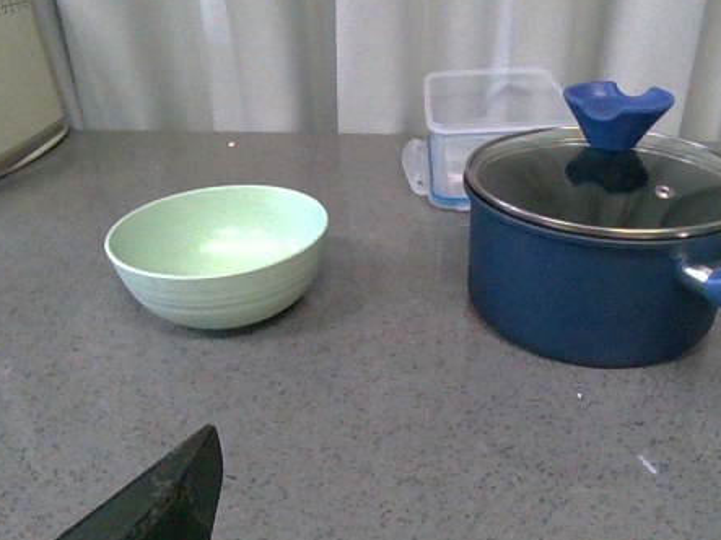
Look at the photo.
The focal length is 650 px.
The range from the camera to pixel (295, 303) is 43.6 centimeters.
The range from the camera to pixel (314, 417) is 33.7 centimeters.
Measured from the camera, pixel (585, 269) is 32.7 centimeters away.
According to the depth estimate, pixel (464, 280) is 45.3 centimeters from the camera.
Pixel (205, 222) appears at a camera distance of 47.1 centimeters.
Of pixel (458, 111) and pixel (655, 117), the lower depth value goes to pixel (655, 117).
